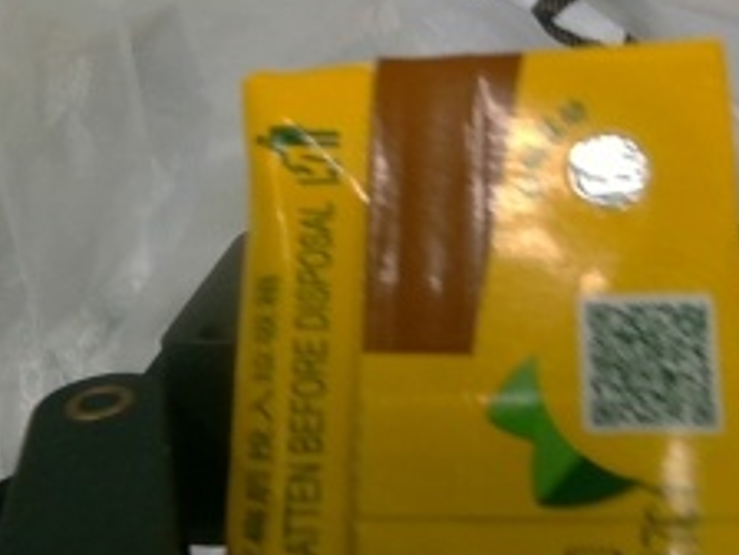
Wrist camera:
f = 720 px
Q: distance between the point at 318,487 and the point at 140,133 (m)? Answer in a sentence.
Measured in 3D, the distance from the point at 318,487 to the point at 140,133 is 0.13 m.
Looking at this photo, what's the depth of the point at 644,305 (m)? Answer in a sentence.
The distance between the lens and the point at 644,305 is 0.05 m.
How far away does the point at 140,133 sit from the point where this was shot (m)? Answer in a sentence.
The camera's distance to the point at 140,133 comes out to 0.16 m.
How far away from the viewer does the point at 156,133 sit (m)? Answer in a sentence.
The range from the camera to the point at 156,133 is 0.17 m.
